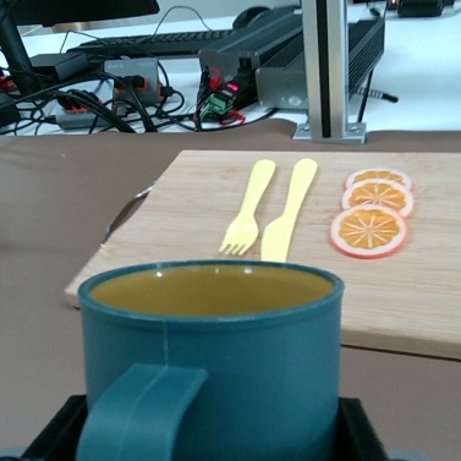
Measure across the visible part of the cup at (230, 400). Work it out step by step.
Real size ≈ 6.8 cm
Edges: (87, 399), (336, 402)
Size in the image = √((336 − 87)² + (402 − 399)²) = 249 px
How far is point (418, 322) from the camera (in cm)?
29.2
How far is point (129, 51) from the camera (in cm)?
101.5
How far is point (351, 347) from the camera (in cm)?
30.4
